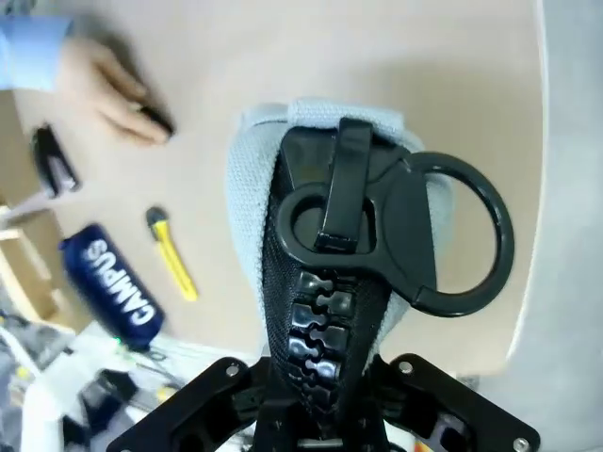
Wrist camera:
As far as I can tell, the point at column 191, row 276 is 46.0cm from the camera.
The point at column 505, row 174 lies at roughly 26.2cm from the camera.
From the lens, the point at column 471, row 403 is about 8.3cm away.
Between the point at column 525, row 300 and the point at column 468, row 56, the one more in the foreground is the point at column 468, row 56.
The depth of the point at column 169, row 435 is 7.6cm.
